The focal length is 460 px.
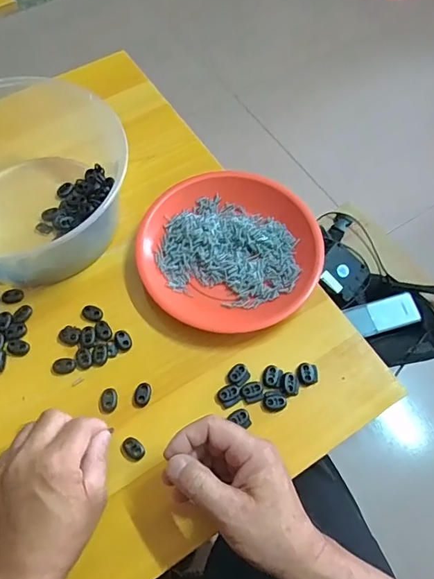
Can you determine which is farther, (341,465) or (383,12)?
(383,12)

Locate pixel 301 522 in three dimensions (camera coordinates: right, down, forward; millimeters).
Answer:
(61, 168, 336)

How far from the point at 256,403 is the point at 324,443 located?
0.072 meters

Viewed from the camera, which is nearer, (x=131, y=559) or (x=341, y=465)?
(x=131, y=559)

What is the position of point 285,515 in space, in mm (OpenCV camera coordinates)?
(48, 160, 330)

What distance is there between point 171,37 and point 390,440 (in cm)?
165.5

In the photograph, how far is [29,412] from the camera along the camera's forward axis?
0.437 metres

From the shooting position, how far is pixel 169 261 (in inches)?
19.66

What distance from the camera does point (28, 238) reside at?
0.526m

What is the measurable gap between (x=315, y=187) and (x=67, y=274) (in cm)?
91.7

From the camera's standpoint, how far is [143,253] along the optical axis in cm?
48.5

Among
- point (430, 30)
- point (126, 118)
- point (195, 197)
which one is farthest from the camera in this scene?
point (430, 30)

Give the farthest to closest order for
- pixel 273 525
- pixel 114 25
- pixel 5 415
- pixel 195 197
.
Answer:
pixel 114 25
pixel 195 197
pixel 5 415
pixel 273 525

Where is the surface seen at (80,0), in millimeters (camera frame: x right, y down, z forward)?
(-504, -1065, 1670)

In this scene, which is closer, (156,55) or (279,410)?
(279,410)

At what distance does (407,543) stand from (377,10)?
1.650m

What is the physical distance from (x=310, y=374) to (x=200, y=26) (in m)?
1.714

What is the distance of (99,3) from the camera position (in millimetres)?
1696

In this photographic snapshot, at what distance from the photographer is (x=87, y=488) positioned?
14.26 inches

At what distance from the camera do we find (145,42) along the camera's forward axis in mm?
1788

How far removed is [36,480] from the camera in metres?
0.334

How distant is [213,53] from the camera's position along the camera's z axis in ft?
5.894

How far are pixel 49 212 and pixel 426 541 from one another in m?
0.804
